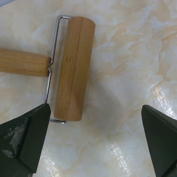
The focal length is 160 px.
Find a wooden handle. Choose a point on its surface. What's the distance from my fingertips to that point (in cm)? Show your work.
Where the fingertips would meet: at (94, 109), depth ≈ 14.9 cm
Wooden handle: at (2, 60), depth ≈ 15.8 cm
Forward = object depth − fingertip depth = 15.8 − 14.9 = 0.9 cm
Right of the fingertips ≈ -9.2 cm
Down from the fingertips ≈ -4.8 cm
Straight-line distance = √(forward² + right² + down²) = √(0.9² + (-9.2)² + (-4.8)²) = 10.4 cm
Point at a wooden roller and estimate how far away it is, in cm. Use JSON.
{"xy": [73, 67], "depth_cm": 16.1}
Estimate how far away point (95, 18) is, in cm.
18.7
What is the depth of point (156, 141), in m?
0.112
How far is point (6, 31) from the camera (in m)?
0.185
